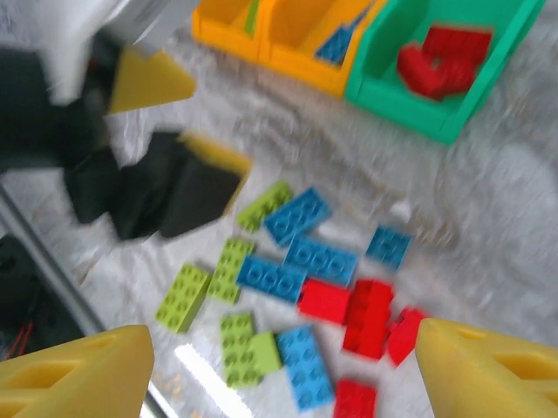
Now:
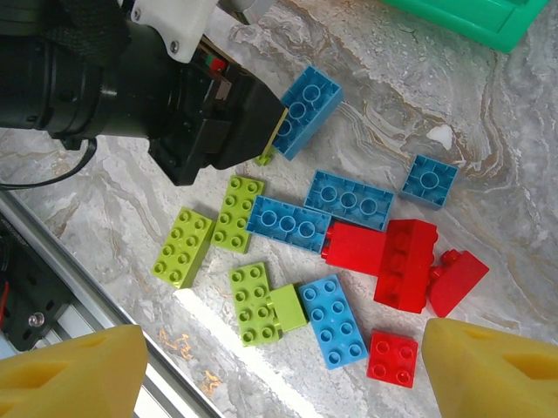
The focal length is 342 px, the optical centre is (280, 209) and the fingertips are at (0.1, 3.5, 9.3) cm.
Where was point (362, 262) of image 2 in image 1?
[329, 314]
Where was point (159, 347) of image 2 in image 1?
[155, 386]
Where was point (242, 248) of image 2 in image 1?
[232, 300]
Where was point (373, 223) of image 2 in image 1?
[339, 280]
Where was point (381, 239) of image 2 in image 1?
[345, 295]
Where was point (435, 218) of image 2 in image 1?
[396, 279]
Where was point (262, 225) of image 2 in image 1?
[249, 281]
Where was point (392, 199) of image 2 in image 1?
[356, 261]
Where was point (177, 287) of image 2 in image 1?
[174, 332]
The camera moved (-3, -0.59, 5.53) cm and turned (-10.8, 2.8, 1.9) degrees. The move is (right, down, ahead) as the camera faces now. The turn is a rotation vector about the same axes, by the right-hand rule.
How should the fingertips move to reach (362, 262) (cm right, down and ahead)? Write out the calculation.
Same point in image 1: (329, 314)
Lens distortion: small
Corrected for the turn = (329, 314) rotated by (10.8, -2.8, -1.9) degrees = (313, 245)
Shift in x = 313 - 362 = -49 px
Pixels from centre = 313 - 280 = 33 px
Depth = (focal length * move right - pixels from centre * move ahead) / shift = (342 * (-3) - 33 * 5.53) / (-49) = (-1026 - 182.49) / (-49) = -1208.49 / (-49) = 24.7 cm
Right of the camera = (x - centre x) * depth / focal length = (362 - 280) * 24.7 / 342 = 5.9 cm
Down from the camera = (y - centre y) * depth / focal length = (262 - 209) * 24.7 / 342 = 3.8 cm
From the fingertips = (right, down, depth) - fingertips = (5.9, 3.8, 24.7) - (0.1, 3.5, 9.3) = (5.8, 0.3, 15.4) cm
Between the fingers? no
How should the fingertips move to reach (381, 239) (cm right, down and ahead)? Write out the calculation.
Same point in image 1: (345, 295)
Lens distortion: small
Corrected for the turn = (345, 295) rotated by (10.8, -2.8, -1.9) degrees = (328, 227)
Shift in x = 328 - 381 = -53 px
Pixels from centre = 328 - 280 = 48 px
Depth = (focal length * move right - pixels from centre * move ahead) / shift = (342 * (-3) - 48 * 5.53) / (-53) = (-1026 - 265.44) / (-53) = -1291.44 / (-53) = 24.4 cm
Right of the camera = (x - centre x) * depth / focal length = (381 - 280) * 24.4 / 342 = 7.2 cm
Down from the camera = (y - centre y) * depth / focal length = (239 - 209) * 24.4 / 342 = 2.1 cm
From the fingertips = (right, down, depth) - fingertips = (7.2, 2.1, 24.4) - (0.1, 3.5, 9.3) = (7.1, -1.4, 15.1) cm
Between the fingers? no
